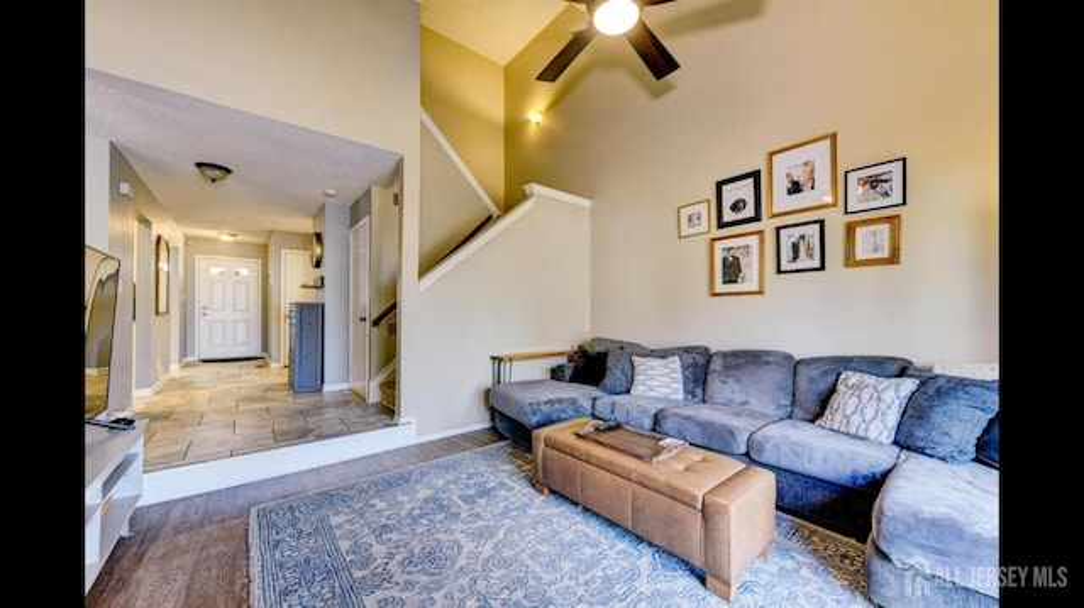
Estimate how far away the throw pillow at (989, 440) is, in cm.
197.1
